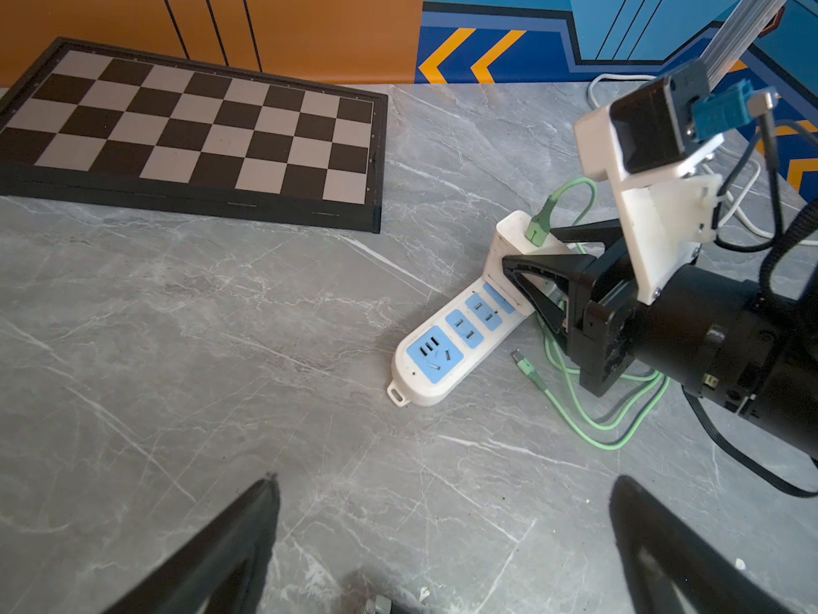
Question: Sideways distance, fingertips to the white charger block seen at (513, 234)? (Unit: millimeters) No need to be exact.
Answer: 49 mm to the right.

Question: Robot, how far forward along the approach axis is the white charger block seen at (513, 234) from your fingertips? (Unit: millimeters) No need to be exact.
Answer: 183 mm.

Question: I need to know whether the white-and-blue power strip seen at (439, 356) is less than 400 mm from the hand's fingertips. (Y/N)
Answer: Y.

